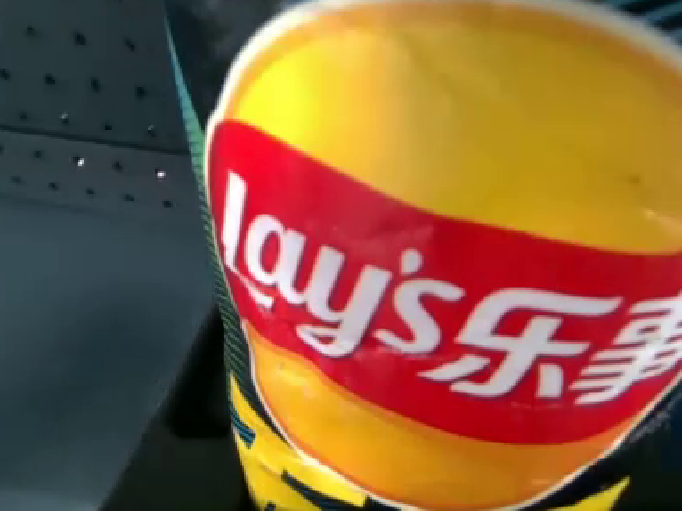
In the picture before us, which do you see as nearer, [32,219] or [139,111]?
[139,111]

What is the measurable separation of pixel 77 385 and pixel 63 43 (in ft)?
0.573

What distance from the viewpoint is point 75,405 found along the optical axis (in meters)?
0.306

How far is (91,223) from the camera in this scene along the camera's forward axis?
375 millimetres

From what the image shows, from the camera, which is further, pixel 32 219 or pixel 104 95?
pixel 32 219

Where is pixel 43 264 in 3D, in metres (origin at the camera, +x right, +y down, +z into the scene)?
(-0.191, 0.006, 0.374)

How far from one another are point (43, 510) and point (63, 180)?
0.603ft

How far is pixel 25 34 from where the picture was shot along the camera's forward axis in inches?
10.68

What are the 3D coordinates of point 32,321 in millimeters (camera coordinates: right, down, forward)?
(-184, 40, 348)

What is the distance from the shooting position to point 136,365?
12.59 inches

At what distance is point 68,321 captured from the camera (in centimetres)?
34.6

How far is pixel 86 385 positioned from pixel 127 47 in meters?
0.177

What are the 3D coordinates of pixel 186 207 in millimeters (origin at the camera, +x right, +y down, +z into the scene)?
(-90, -28, 341)

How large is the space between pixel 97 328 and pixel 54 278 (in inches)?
2.12

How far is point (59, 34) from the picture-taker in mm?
266

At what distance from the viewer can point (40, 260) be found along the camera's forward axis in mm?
376

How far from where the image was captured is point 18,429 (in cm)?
29.8

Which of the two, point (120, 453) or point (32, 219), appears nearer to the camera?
point (120, 453)

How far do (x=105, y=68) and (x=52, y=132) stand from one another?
0.215 feet

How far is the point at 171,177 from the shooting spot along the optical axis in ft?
1.059

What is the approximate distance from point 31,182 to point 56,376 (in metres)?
0.121
